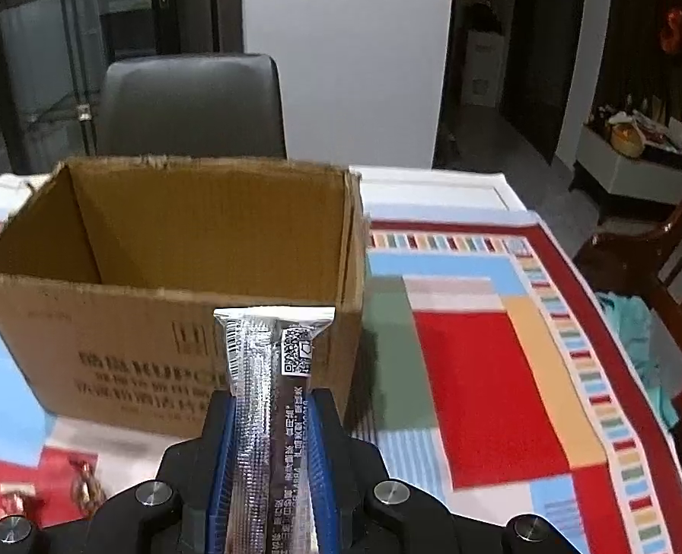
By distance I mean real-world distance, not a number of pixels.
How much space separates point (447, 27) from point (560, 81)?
169.9cm

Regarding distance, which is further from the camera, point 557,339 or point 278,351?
point 557,339

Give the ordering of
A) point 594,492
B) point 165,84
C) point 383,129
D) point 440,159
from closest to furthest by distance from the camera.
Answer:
point 594,492
point 165,84
point 383,129
point 440,159

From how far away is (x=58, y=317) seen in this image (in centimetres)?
23.0

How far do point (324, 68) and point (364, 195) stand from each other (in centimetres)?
81.9

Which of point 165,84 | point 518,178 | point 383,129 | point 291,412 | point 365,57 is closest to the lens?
point 291,412

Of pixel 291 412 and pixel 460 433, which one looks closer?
pixel 291 412

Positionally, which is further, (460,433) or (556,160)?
(556,160)

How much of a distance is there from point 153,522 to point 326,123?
1414 mm

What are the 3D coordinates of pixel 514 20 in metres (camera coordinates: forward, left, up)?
(2.877, -1.315, 1.816)

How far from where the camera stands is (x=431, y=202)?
2.052ft

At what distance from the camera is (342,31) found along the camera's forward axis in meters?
1.208

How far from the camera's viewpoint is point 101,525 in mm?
59

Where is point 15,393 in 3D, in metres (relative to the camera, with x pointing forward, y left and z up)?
(0.319, 0.271, -0.100)

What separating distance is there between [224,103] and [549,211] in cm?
182.4

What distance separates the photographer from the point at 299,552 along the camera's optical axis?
10.9cm

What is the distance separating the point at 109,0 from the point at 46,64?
0.332 meters

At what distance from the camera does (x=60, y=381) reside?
0.904ft

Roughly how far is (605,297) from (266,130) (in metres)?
0.691

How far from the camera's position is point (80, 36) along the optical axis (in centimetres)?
121.5

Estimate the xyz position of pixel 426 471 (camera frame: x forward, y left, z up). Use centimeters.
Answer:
(31.3, -6.4, -13.7)

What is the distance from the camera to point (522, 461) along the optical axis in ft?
1.058

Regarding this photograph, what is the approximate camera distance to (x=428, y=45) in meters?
1.247
